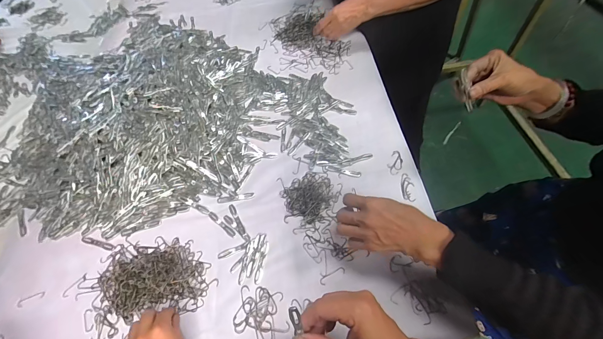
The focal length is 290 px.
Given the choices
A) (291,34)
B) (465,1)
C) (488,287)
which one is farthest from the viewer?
(465,1)

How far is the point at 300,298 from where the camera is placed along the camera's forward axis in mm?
453

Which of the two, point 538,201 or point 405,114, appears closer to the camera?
point 538,201

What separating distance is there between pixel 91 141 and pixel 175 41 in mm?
370

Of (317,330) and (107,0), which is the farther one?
(107,0)

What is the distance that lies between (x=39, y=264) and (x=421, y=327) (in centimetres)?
63.3

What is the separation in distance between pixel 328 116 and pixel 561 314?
1.608 feet

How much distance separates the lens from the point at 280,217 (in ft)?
1.739

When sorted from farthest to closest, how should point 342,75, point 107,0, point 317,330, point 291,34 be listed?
point 107,0 > point 291,34 > point 342,75 > point 317,330

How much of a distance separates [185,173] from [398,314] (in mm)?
456

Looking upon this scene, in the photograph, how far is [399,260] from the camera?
46.8 centimetres

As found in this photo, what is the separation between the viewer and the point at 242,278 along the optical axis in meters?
0.475

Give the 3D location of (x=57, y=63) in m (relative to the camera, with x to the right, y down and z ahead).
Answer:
(-0.680, -0.295, 0.815)

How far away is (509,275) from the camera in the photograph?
0.336m

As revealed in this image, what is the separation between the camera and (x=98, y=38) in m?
0.896

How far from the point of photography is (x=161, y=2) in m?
0.986

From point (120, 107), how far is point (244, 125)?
0.260 metres

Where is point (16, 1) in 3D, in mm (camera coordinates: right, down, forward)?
(-1002, -590, 1030)

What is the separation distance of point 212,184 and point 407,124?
0.916 m

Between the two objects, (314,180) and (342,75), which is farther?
(342,75)

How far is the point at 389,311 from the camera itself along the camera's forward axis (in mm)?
444

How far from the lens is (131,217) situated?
54.1 centimetres

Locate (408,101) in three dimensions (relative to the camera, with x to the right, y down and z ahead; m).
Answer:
(0.426, -0.269, 1.164)
